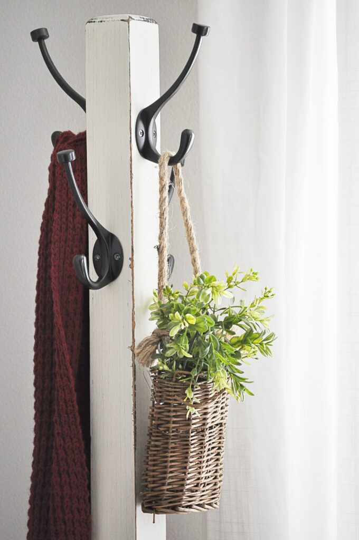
The black metal hook at (158, 104) appears at a camera distance of 950 mm.
The jute rope hanger is at a depth of 949 mm.
From the viewpoint of this photo, the hook mounting plate at (113, 257) is 951 mm away.
Relative to the camera, the woven basket at (183, 449) sits at a depth of 897 mm.
As for the faux greenery and point (232, 446), the farther away is point (232, 446).
Between the jute rope hanger at (163, 242) and the woven basket at (183, 449), the distance is 250 mm.
From where the picture was taken, point (110, 386) is about 951 mm away.
The distance separating the black metal hook at (158, 104) and the hook mounting plate at (113, 257) is roughly 197 mm.
